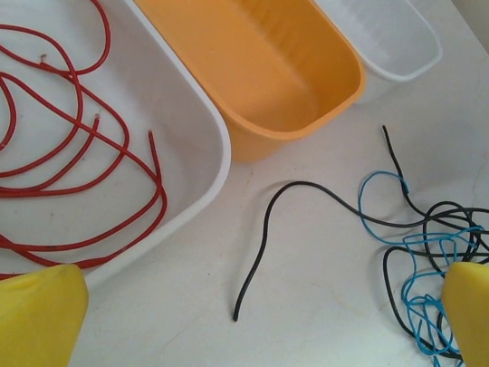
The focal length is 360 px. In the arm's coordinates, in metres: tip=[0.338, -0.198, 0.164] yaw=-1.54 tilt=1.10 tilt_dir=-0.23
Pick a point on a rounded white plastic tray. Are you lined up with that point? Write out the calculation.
Rounded white plastic tray: pixel (143, 80)
Going straight down, the gripper lands at: (150, 338)
Offset right in the picture ≈ -0.036 m
Offset up in the picture ≈ 0.158 m
Picture right, in the arm's axes = (cos(yaw), sin(yaw)) = (cos(-1.54), sin(-1.54)) = (0.031, -1.000)
Picture up, in the arm's axes = (-sin(yaw), cos(yaw)) = (1.000, 0.031)
Move = offset right × picture right + offset up × picture up = -0.036 × (0.031, -1.000) + 0.158 × (1.000, 0.031) = (0.157, 0.041) m
Goal = tip + move = (0.338, -0.198) + (0.157, 0.041) = (0.495, -0.157) m
Length of the move = √(0.157² + 0.041²) = 0.162 m
Lined up (within 0.02 m)? 0.162 ≥ 0.02, so no
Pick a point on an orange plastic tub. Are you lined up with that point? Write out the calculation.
Orange plastic tub: pixel (280, 72)
Going straight down, the gripper lands at: (150, 338)
Offset right in the picture ≈ 0.088 m
Offset up in the picture ≈ 0.240 m
Picture right, in the arm's axes = (cos(yaw), sin(yaw)) = (cos(-1.54), sin(-1.54)) = (0.031, -1.000)
Picture up, in the arm's axes = (-sin(yaw), cos(yaw)) = (1.000, 0.031)
Move = offset right × picture right + offset up × picture up = 0.088 × (0.031, -1.000) + 0.240 × (1.000, 0.031) = (0.243, -0.081) m
Goal = tip + move = (0.338, -0.198) + (0.243, -0.081) = (0.581, -0.279) m
Length of the move = √(0.243² + (-0.081)²) = 0.256 m
Lined up (within 0.02 m)? 0.256 ≥ 0.02, so no
